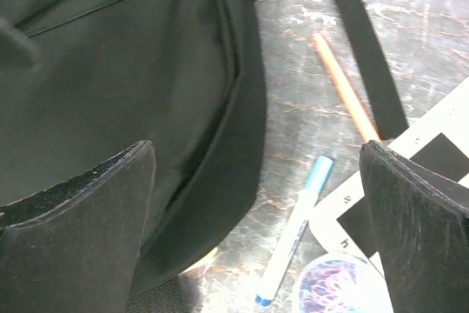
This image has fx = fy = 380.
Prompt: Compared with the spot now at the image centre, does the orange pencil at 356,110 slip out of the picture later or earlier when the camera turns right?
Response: later

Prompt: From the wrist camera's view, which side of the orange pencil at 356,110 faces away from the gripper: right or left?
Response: right

